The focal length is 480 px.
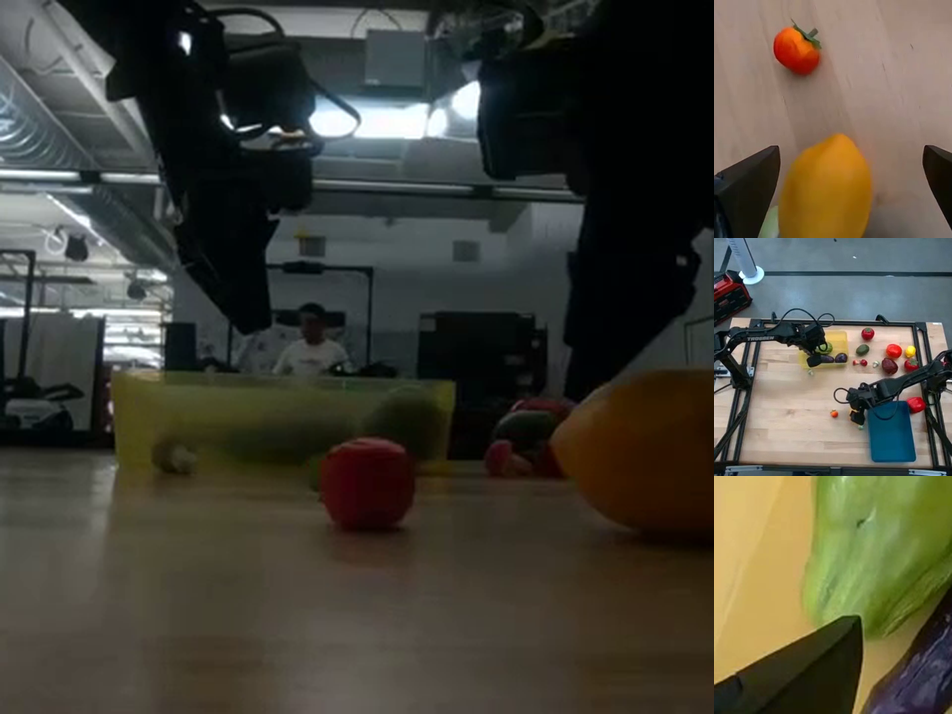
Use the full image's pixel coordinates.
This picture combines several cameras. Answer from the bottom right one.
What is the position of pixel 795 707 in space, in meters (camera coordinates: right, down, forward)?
(-0.005, 0.017, 0.078)

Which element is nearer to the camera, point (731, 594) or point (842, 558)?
point (842, 558)

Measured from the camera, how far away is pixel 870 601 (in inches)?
7.03

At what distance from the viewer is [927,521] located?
162 mm

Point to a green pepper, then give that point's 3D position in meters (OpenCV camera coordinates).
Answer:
(897, 503), at (0.022, -0.031, 0.162)

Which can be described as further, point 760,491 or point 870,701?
point 760,491

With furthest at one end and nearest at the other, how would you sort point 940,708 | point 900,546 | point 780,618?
1. point 780,618
2. point 940,708
3. point 900,546

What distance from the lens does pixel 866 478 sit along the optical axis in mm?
166

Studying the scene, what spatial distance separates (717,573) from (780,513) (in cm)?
4.1

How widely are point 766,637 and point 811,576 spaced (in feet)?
0.20

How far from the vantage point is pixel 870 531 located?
0.17 meters

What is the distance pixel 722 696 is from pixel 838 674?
0.081 feet

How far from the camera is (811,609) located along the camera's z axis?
191mm

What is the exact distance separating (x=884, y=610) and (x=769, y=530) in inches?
3.30

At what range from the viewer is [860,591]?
0.18 m

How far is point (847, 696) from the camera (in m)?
0.10

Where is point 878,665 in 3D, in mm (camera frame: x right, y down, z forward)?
(21, 32, 223)

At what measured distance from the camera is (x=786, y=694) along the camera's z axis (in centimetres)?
7.5
